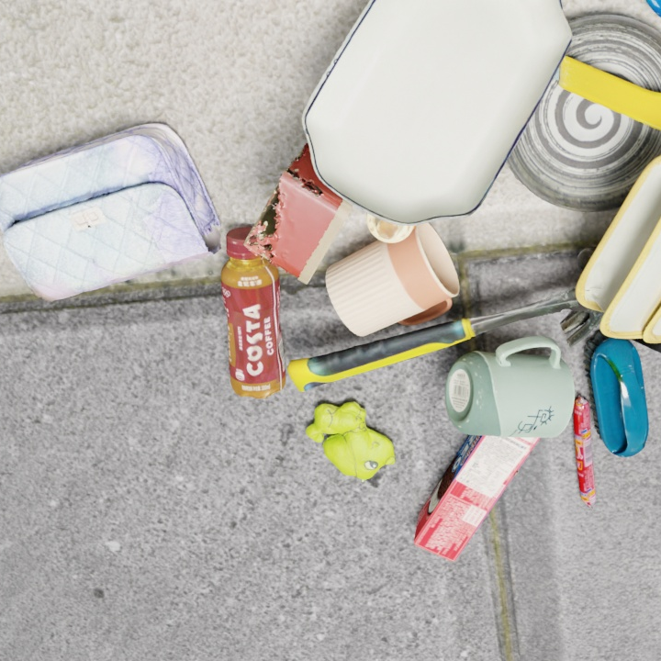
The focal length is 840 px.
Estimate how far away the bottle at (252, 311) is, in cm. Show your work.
Endpoints: (247, 225), (257, 398)
Physical span ≈ 17.7 cm
Span in pixels = √((257 - 247)² + (398 - 225)²) = 173 px
Depth = focal length × physical span / span in pixels = 840 × 17.7 / 173 = 85.9 cm
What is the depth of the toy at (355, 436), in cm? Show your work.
Endpoints: (319, 404), (378, 471)
Physical span ≈ 10.0 cm
Span in pixels = √((378 - 319)² + (471 - 404)²) = 89 px
Depth = focal length × physical span / span in pixels = 840 × 10.0 / 89 = 94.4 cm
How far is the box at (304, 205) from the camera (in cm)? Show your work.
Endpoints: (307, 144), (249, 249)
Physical span ≈ 10.5 cm
Span in pixels = √((307 - 249)² + (249 - 144)²) = 120 px
Depth = focal length × physical span / span in pixels = 840 × 10.5 / 120 = 73.5 cm
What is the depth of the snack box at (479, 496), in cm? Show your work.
Endpoints: (504, 438), (429, 551)
Physical span ≈ 15.2 cm
Span in pixels = √((504 - 429)² + (551 - 438)²) = 136 px
Depth = focal length × physical span / span in pixels = 840 × 15.2 / 136 = 93.9 cm
